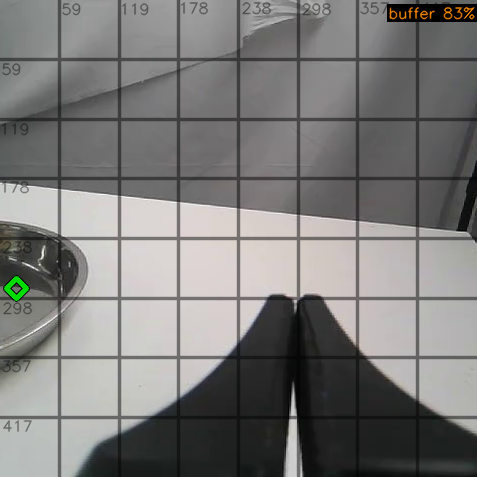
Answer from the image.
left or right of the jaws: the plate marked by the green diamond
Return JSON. {"estimate": "left"}
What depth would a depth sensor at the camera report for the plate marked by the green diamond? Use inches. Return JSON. {"estimate_in": 18.9}
